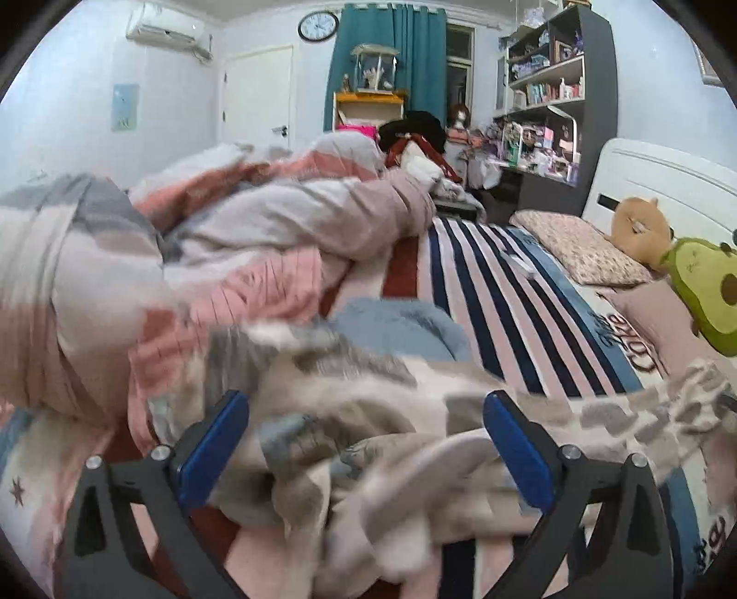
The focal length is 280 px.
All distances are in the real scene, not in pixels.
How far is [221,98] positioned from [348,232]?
319.1cm

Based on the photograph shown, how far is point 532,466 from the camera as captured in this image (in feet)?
0.21

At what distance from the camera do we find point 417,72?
1.93 meters

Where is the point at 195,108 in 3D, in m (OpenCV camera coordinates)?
(-1.738, -2.072, 1.938)

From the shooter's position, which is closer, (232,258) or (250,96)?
(232,258)

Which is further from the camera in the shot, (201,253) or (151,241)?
(201,253)

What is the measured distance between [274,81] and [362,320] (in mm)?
3137

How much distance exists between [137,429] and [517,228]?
1389 mm

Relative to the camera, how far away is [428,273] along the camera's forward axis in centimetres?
66.8

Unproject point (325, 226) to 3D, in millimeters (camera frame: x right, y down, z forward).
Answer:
(-73, -154, 496)

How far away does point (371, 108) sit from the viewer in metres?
2.14

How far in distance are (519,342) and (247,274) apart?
0.45 metres

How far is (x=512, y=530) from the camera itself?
0.496 ft

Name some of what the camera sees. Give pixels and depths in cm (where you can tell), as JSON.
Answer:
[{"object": "white headboard", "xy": [659, 180]}, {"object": "heaped duvet", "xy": [184, 258]}, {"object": "blue-grey garment", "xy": [396, 327], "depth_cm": 33.3}]

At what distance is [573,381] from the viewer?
368 millimetres

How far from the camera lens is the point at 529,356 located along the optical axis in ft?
1.39

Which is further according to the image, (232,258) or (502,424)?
(232,258)

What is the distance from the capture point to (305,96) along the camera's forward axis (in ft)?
7.29
